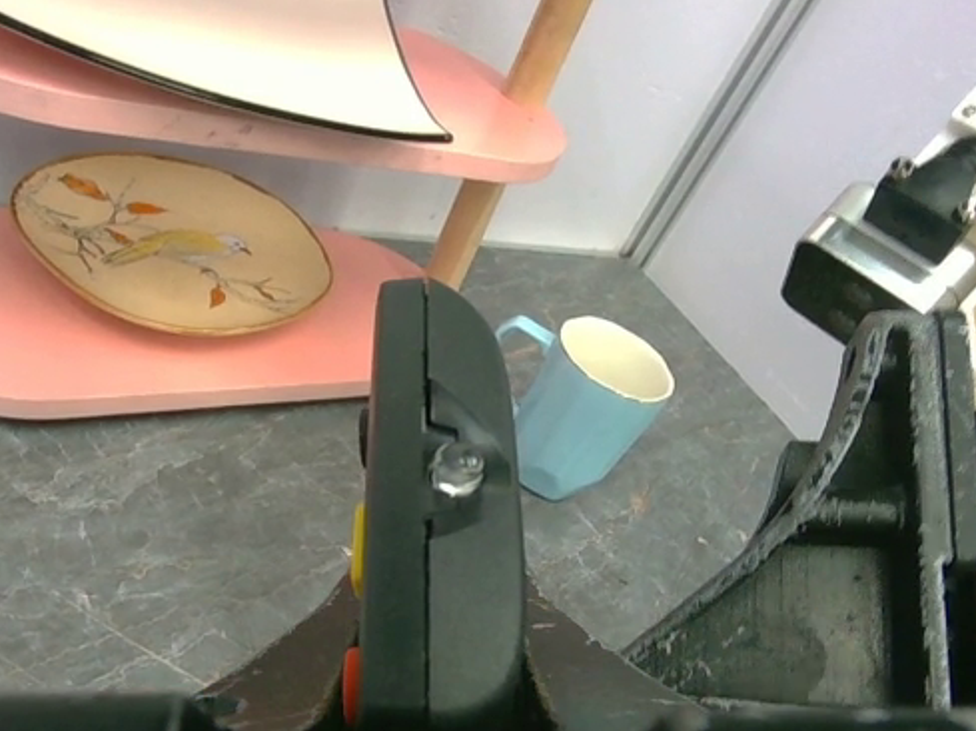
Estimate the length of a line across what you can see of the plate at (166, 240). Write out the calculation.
Real span ≈ 19.7 cm
Edge pixels: (13, 210), (331, 280)
Apparent span = √((331 - 13)² + (280 - 210)²) = 326 px
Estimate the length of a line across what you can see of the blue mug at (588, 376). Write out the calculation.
Real span ≈ 10.8 cm
Edge pixels: (579, 319), (604, 476)
Apparent span = √((604 - 579)² + (476 - 319)²) = 159 px
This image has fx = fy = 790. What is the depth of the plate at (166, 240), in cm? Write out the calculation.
Depth = focal length · real span / apparent span = 790 · 19.7 / 326 = 47.7 cm
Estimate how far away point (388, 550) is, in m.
0.067
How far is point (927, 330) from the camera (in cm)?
14.7
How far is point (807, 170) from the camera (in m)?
0.784
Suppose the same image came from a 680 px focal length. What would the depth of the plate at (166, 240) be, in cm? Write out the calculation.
Depth = focal length · real span / apparent span = 680 · 19.7 / 326 = 41.1 cm
